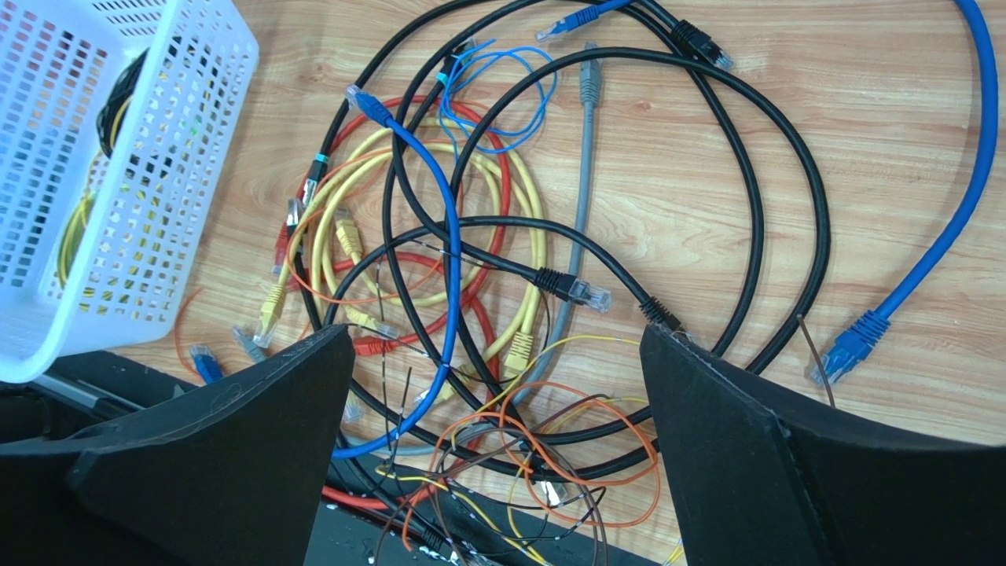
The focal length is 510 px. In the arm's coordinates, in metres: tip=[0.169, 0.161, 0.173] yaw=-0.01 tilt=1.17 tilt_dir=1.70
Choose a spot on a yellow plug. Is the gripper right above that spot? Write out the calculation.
Yellow plug: at (522, 343)
Spot straight below the gripper: (587, 378)
Offset right in the picture ≈ -0.036 m
Offset up in the picture ≈ 0.022 m
Picture right, in the arm's axes = (cos(yaw), sin(yaw)) = (cos(-0.01), sin(-0.01)) = (1.000, -0.010)
Picture up, in the arm's axes = (-sin(yaw), cos(yaw)) = (0.010, 1.000)
Move = offset right × picture right + offset up × picture up = -0.036 × (1.000, -0.010) + 0.022 × (0.010, 1.000) = (-0.036, 0.022) m
Target = tip + move = (0.169, 0.161) + (-0.036, 0.022) = (0.133, 0.183) m
Length of the move = √((-0.036)² + 0.022²) = 0.042 m
Lined up (within 0.02 m)? 0.042 ≥ 0.02, so no
